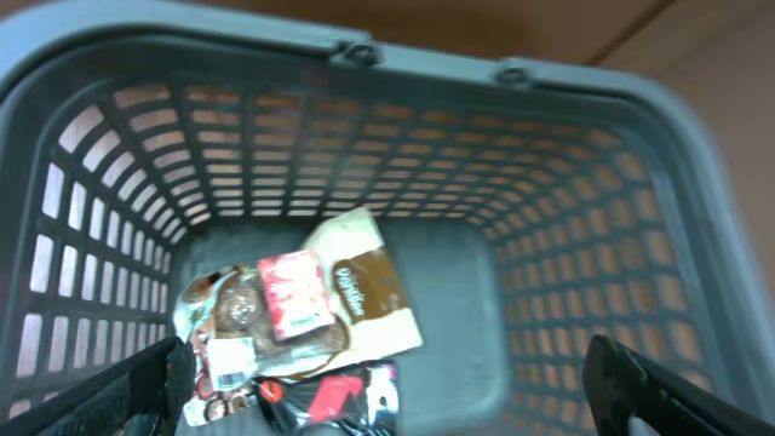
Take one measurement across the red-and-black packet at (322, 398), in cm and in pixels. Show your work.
Physical size ~ 13.7 cm
Edges: (258, 398), (397, 398)
Size in pixels = 397 - 258 = 139 px
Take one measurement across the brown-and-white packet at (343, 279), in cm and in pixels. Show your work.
Physical size ~ 14.8 cm
Edges: (325, 222), (369, 358)
Size in pixels = sqrt((369 - 325)**2 + (358 - 222)**2) = 143 px
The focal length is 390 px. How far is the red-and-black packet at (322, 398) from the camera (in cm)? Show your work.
Depth = focal length * physical size / size in pixels = 390 * 13.7 / 139 = 38.4 cm
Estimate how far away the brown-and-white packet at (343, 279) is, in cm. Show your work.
Depth = focal length * physical size / size in pixels = 390 * 14.8 / 143 = 40.4 cm
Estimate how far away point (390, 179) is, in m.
0.360
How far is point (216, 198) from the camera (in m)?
0.351
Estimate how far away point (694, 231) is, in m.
0.287
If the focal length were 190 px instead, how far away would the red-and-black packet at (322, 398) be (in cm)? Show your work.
Depth = focal length * physical size / size in pixels = 190 * 13.7 / 139 = 18.7 cm
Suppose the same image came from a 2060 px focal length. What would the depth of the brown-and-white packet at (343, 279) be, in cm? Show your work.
Depth = focal length * physical size / size in pixels = 2060 * 14.8 / 143 = 213.2 cm
